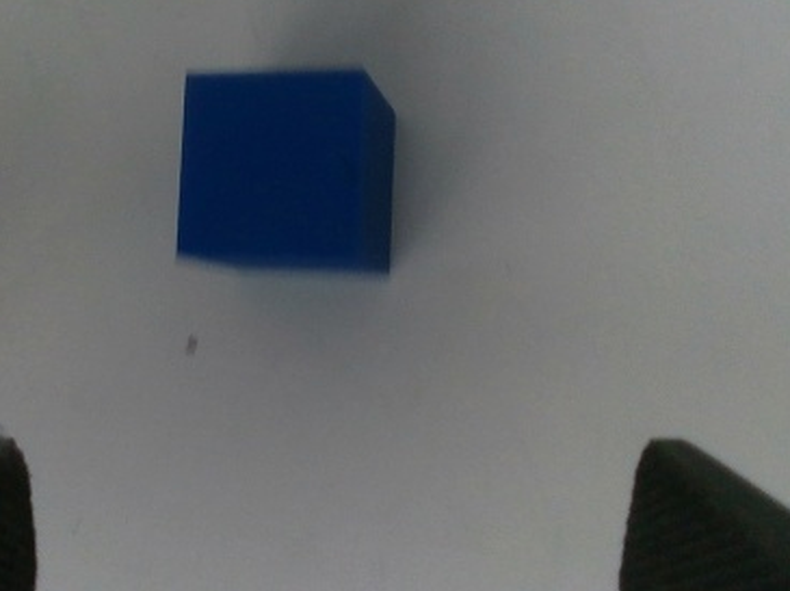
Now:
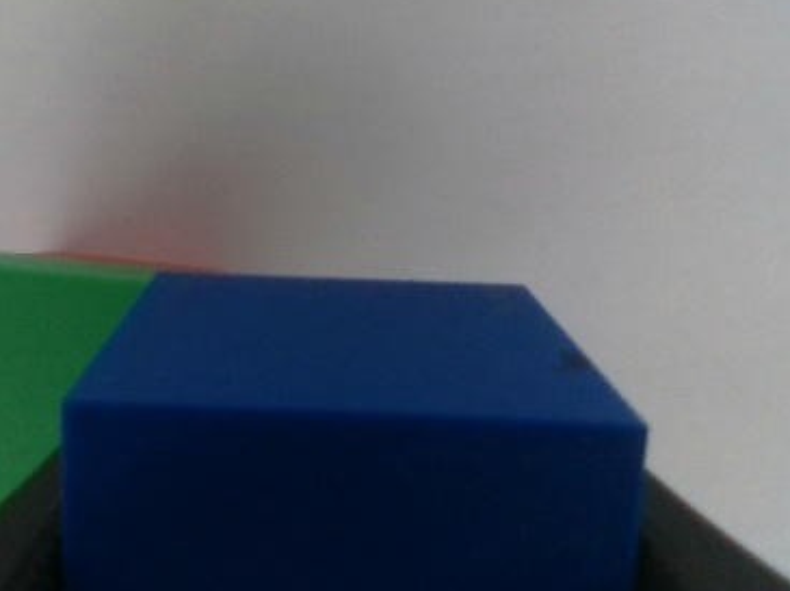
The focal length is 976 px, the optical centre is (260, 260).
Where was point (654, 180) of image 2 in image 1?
hidden
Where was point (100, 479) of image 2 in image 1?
on the gripper
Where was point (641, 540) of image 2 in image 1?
on the gripper
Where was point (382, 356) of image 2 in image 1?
on the gripper
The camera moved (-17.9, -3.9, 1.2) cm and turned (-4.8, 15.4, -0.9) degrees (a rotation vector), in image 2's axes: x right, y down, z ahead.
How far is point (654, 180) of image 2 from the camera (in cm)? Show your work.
In image 1: hidden, so can't triangulate
Estimated depth ≈ 28.2 cm
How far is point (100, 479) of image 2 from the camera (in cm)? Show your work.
In image 1: it moves with the camera, so can't triangulate
Estimated depth ≈ 9.1 cm
